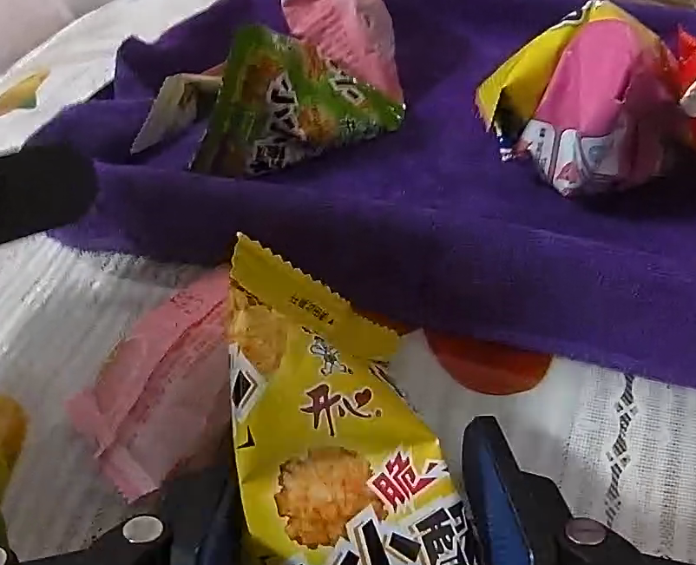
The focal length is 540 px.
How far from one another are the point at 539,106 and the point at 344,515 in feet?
0.430

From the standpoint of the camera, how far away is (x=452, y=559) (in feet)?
0.277

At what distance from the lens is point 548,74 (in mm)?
151

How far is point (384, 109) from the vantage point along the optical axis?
0.213 metres

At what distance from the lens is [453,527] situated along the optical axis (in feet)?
0.285

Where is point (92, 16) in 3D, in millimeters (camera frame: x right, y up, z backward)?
(-281, 290, -486)

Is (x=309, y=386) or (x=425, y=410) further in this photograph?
(x=425, y=410)

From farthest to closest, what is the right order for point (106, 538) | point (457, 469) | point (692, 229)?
1. point (692, 229)
2. point (457, 469)
3. point (106, 538)

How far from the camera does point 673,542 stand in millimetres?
98

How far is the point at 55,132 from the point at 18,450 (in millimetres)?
140

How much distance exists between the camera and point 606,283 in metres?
0.116

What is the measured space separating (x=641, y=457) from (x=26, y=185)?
15.4 cm

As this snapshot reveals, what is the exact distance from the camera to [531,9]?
252 millimetres

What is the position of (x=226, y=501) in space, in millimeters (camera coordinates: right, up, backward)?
(-21, -37, -84)

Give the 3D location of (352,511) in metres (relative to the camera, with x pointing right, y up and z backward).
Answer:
(0.001, -0.039, -0.085)

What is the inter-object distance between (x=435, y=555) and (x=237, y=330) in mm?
52

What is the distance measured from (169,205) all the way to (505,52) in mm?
194

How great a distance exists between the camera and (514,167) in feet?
0.624

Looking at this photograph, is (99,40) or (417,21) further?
(99,40)

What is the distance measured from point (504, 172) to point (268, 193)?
9.2cm

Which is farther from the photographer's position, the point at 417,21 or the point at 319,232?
the point at 417,21

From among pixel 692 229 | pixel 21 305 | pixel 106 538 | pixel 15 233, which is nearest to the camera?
pixel 106 538

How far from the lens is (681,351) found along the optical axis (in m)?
0.117
